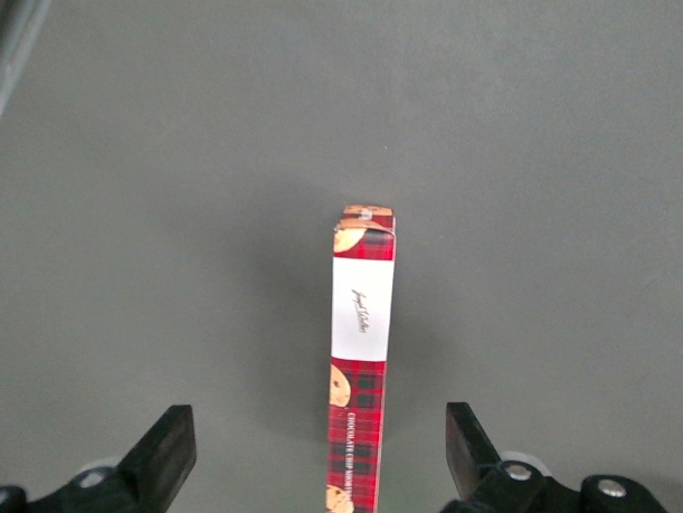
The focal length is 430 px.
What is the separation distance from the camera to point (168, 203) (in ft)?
1.23

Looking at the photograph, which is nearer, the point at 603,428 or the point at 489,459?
the point at 489,459

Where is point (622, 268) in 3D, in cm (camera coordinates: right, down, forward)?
(23.2, 1.0, 35.2)

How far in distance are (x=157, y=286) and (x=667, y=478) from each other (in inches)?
20.17

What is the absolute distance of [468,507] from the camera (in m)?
0.08

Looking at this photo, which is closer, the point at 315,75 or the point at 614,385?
the point at 315,75

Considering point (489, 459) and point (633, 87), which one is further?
point (633, 87)

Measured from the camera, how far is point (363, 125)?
1.123 feet

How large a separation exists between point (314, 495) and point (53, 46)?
1.550 feet

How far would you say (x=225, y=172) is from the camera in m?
0.36

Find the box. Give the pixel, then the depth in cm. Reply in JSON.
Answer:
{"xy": [362, 383], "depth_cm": 31.2}

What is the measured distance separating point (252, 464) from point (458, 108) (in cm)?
39.1

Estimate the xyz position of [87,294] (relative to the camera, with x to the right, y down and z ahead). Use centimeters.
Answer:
(-23.7, 3.6, 40.7)

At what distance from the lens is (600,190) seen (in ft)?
1.11

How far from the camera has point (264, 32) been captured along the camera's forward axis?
33.2 cm

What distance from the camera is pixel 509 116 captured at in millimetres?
330

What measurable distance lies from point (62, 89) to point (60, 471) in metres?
0.40

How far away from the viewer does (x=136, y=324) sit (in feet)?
1.35
